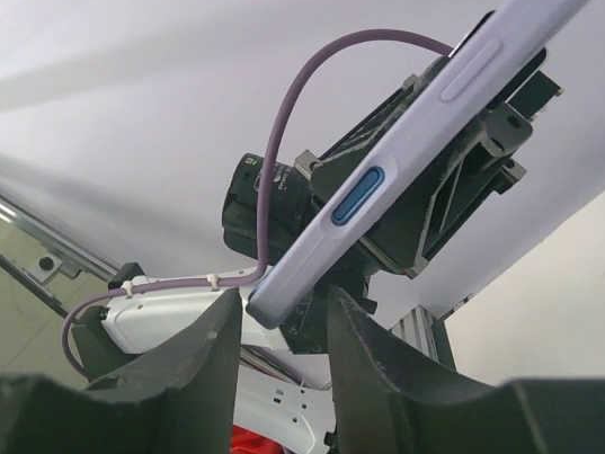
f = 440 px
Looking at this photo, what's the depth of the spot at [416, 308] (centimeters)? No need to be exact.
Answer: 76 centimeters
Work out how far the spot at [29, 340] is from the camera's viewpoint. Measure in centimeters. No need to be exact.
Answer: 245 centimeters
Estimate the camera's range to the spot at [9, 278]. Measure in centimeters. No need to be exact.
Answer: 264 centimeters
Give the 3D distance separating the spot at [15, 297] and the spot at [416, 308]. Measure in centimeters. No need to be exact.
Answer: 267 centimeters
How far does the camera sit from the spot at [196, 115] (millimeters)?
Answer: 646 millimeters
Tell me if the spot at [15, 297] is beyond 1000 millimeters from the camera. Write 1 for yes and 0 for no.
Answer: 1
